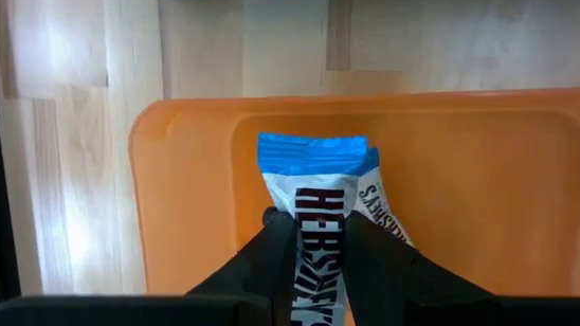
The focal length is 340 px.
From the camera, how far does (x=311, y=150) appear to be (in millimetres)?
103

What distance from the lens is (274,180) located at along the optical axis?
103mm

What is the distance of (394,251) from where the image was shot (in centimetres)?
7.6

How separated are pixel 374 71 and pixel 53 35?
19.6cm

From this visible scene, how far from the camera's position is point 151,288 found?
0.224 m

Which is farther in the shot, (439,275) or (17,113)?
(17,113)

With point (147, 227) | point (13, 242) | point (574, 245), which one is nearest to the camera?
point (574, 245)

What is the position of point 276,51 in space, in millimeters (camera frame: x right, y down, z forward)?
(-7, -57, 175)

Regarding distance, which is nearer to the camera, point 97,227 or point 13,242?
point 97,227

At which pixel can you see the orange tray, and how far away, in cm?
(474, 192), 16.2 cm

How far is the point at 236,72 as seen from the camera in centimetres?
18.2

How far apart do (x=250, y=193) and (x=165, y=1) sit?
115 mm

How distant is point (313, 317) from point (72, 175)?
0.200m

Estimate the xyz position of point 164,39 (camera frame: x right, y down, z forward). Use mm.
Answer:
(-70, -69, 190)

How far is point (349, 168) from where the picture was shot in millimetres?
100

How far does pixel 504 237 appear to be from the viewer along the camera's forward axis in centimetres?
16.2

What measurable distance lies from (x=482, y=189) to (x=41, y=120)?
10.48 inches

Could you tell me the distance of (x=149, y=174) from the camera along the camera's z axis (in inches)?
8.20
